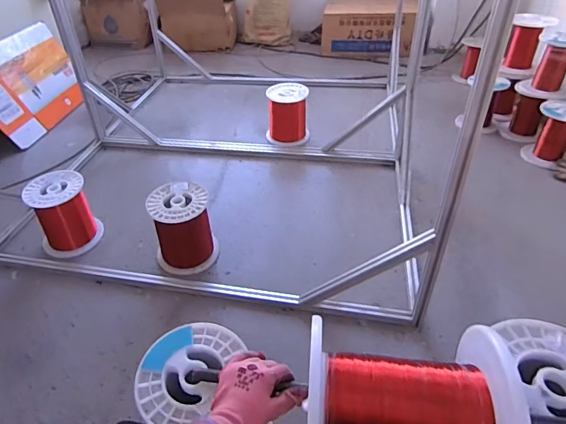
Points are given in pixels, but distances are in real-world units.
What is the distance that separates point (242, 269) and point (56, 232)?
2.142ft

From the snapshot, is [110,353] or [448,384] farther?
[110,353]

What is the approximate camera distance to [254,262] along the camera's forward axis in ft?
4.501

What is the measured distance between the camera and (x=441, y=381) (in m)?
0.546

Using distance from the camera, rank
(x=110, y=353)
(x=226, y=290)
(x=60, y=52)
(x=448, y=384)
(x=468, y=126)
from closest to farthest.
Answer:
(x=448, y=384) < (x=468, y=126) < (x=110, y=353) < (x=226, y=290) < (x=60, y=52)

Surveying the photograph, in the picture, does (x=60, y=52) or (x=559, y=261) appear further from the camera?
(x=60, y=52)

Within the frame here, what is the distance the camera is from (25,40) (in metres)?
2.047

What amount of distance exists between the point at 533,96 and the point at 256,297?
144.1 centimetres

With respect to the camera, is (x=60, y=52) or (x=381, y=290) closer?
(x=381, y=290)

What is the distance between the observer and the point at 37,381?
104.4 centimetres

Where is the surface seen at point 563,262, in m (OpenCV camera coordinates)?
(0.865, 0.152, 1.371)

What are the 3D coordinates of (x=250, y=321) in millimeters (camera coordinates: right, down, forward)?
(-97, 306, 1175)

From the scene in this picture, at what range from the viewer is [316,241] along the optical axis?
4.802 feet

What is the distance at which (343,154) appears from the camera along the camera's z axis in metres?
1.798

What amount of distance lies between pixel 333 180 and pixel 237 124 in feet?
2.225

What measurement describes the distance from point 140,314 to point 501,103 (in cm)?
177.9

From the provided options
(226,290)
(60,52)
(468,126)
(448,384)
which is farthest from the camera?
(60,52)

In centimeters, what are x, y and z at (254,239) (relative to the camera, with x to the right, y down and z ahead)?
(-10.7, 9.4, 145.3)

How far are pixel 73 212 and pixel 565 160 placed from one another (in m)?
1.843

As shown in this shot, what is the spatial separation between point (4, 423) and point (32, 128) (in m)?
1.514

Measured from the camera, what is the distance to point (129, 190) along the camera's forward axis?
5.474ft

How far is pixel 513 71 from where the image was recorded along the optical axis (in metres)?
1.798

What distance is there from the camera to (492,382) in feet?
1.755
